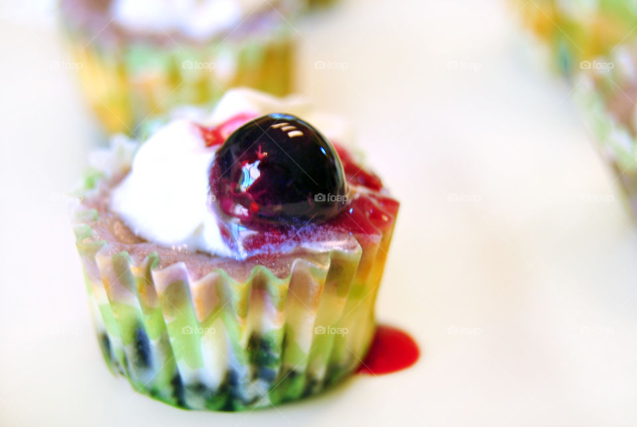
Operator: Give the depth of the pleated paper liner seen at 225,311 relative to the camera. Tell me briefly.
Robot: Roughly 5.5 inches.
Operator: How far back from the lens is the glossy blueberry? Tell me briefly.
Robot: It's roughly 5.4 inches from the lens.
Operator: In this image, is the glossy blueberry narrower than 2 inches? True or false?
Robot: true
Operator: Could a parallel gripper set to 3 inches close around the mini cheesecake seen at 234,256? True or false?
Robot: true
